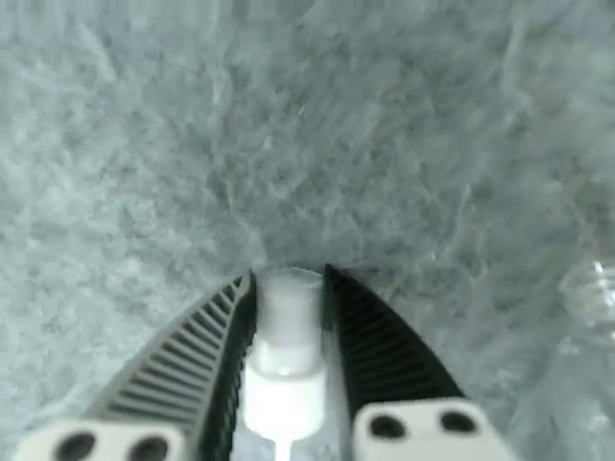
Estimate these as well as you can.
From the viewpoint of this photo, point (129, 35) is 4.5 inches away.
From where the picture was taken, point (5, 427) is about 6.0 inches away.
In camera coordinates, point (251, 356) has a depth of 5.0 inches.
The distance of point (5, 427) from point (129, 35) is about 5.5 inches.
